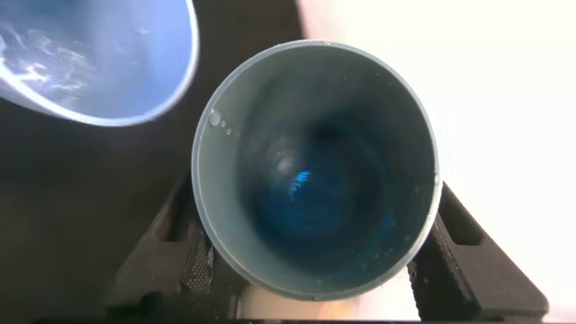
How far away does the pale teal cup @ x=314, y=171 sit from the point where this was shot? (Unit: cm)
About 13.3 cm

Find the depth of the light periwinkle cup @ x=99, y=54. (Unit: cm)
About 16.4 cm

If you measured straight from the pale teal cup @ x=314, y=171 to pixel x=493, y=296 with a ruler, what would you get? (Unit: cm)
About 8.1 cm

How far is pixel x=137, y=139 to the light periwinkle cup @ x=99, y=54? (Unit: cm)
About 6.7 cm

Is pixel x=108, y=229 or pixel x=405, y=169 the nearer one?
Pixel x=405, y=169

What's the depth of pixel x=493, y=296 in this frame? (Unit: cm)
About 6.5 cm

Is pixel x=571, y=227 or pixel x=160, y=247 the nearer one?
Pixel x=160, y=247

